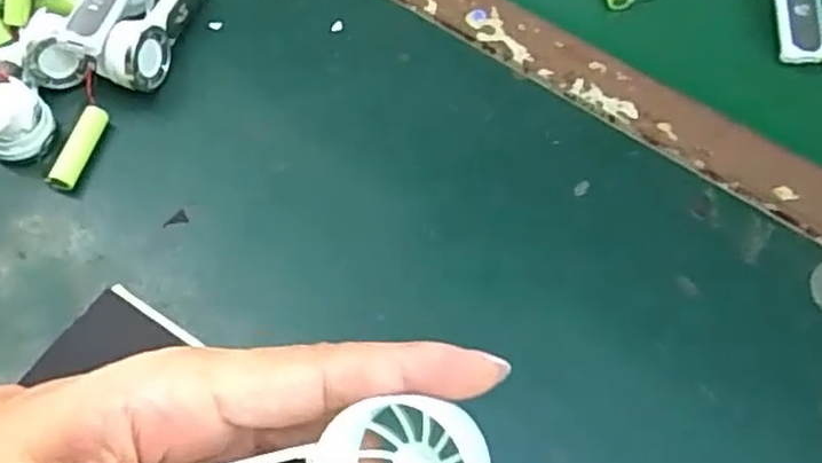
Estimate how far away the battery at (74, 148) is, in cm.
44.0
